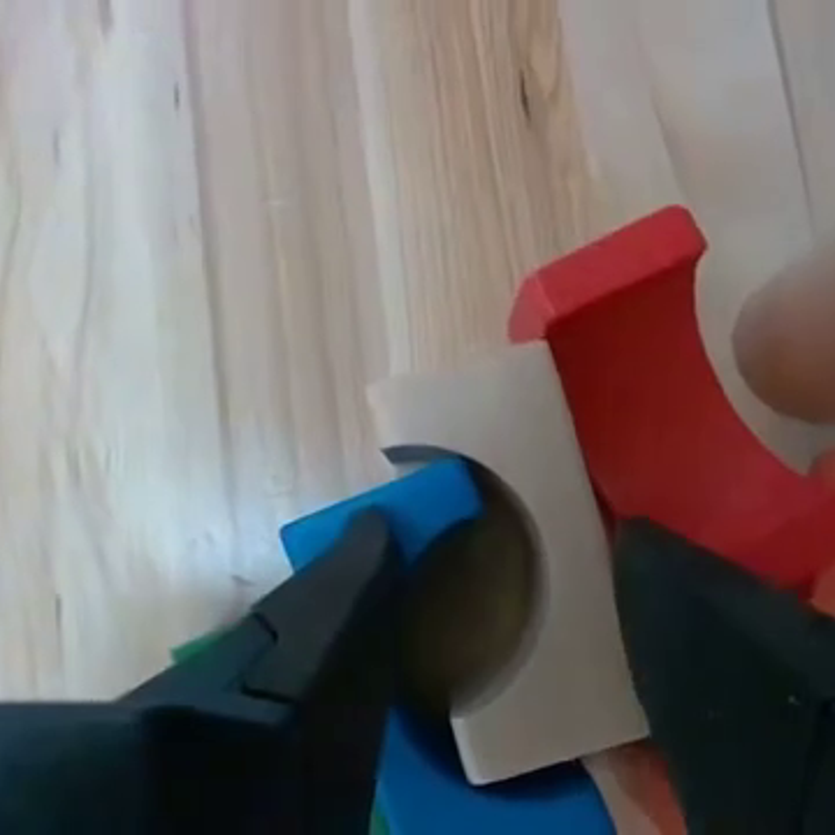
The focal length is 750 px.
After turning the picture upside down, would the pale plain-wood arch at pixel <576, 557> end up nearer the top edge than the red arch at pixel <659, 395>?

yes

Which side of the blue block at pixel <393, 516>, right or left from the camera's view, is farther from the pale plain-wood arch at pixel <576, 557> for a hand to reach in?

left

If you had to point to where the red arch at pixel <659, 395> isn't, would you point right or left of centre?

left

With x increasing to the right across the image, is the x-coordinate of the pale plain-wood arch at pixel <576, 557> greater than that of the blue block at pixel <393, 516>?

yes

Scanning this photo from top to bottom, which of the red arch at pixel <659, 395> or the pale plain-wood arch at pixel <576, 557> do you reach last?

the pale plain-wood arch

